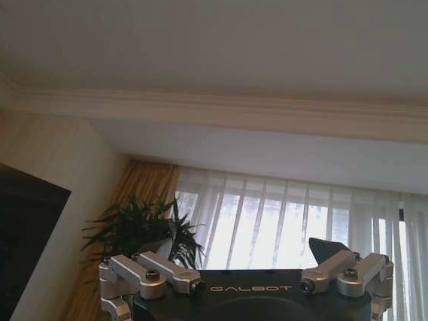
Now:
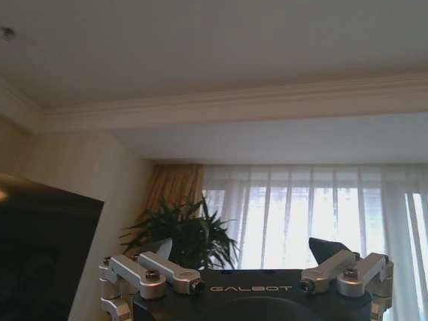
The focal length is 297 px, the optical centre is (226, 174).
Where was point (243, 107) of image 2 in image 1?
[226, 114]
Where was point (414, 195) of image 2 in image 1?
[380, 221]
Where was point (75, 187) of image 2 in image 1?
[42, 172]
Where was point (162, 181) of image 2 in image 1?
[136, 177]
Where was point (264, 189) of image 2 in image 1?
[238, 197]
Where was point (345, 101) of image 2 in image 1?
[326, 122]
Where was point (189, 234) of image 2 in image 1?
[155, 234]
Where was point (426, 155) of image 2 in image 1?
[394, 183]
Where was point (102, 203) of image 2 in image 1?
[69, 192]
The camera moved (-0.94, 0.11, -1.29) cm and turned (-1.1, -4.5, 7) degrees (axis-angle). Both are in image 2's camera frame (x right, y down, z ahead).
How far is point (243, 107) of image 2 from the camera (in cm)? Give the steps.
Same point in image 1: (226, 114)
Lens distortion: small
With the camera's turn undone = (226, 114) rotated by (1.1, 4.5, -7) degrees = (242, 107)
Disparity in x = 242 - 243 = -1 px, too small to triangulate
Depth by eye ≈ 198.0 cm
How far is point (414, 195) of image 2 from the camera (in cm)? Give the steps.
Same point in image 1: (380, 221)
Lens distortion: small
With the camera's turn undone = (380, 221) rotated by (1.1, 4.5, -7) degrees = (415, 196)
Disparity in x = 415 - 414 = 1 px, too small to triangulate
Depth by eye ≈ 229.7 cm
